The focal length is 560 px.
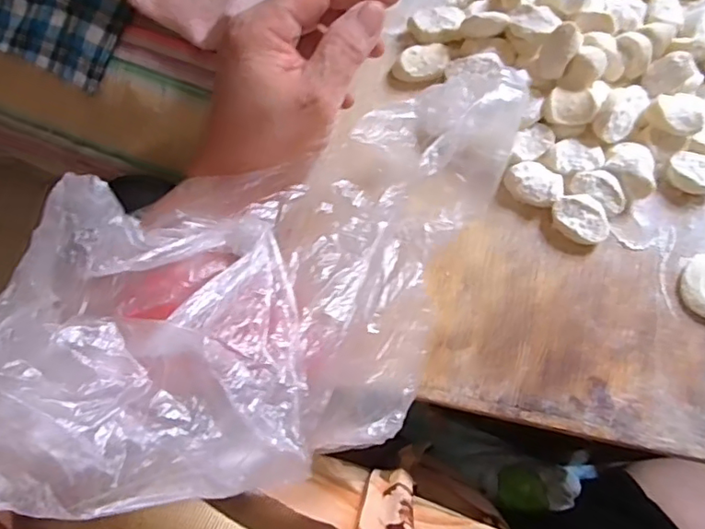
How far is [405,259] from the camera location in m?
0.26

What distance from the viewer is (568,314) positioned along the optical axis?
32.6 cm

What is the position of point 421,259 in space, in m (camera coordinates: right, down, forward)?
(0.031, -0.002, 0.256)

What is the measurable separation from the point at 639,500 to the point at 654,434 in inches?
7.85

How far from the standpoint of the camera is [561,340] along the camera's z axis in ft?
1.06

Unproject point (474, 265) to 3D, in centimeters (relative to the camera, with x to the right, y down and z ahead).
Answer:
(7.3, 0.1, 33.6)

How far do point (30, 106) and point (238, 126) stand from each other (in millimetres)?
390

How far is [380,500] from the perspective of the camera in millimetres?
282

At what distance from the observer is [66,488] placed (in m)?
0.15

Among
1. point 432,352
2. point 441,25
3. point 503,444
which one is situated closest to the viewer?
point 432,352

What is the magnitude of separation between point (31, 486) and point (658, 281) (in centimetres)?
32.7

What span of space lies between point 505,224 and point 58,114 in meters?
0.42

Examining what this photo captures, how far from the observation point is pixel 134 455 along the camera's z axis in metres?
0.15

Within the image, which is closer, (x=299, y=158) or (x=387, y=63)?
(x=299, y=158)

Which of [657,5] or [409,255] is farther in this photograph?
[657,5]

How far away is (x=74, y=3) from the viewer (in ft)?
1.62

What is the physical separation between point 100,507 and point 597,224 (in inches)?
11.46

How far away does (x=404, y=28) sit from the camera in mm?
386

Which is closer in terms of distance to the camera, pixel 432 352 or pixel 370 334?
pixel 370 334

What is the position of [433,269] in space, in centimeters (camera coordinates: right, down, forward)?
(4.9, 0.3, 33.4)

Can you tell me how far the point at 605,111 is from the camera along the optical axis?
1.111 feet

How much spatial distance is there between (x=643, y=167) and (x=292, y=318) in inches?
9.69

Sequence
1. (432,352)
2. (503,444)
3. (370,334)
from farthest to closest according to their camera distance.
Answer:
(503,444) > (432,352) > (370,334)
